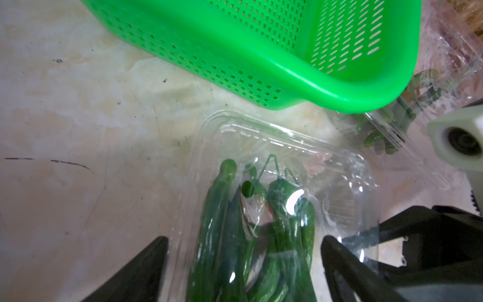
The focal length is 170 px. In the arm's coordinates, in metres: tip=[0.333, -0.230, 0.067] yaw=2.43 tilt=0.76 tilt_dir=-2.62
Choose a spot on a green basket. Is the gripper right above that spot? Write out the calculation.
Green basket: pixel (329, 52)
Where the gripper would land: (223, 226)
Offset right in the image ≈ 0.090 m
Offset up in the image ≈ 0.149 m
Image right, in the arm's axes = (cos(yaw), sin(yaw)) = (cos(2.43), sin(2.43)) = (-0.757, 0.653)
Image up, in the arm's axes = (-sin(yaw), cos(yaw)) = (-0.653, -0.757)
Move = offset right × image right + offset up × image up = 0.090 × (-0.757, 0.653) + 0.149 × (-0.653, -0.757) = (-0.165, -0.054) m
Target = tip + move = (0.333, -0.230) + (-0.165, -0.054) = (0.168, -0.284) m
Distance to move = √((-0.165)² + (-0.054)²) = 0.174 m
Lined up (within 0.02 m)? 0.174 ≥ 0.02, so no
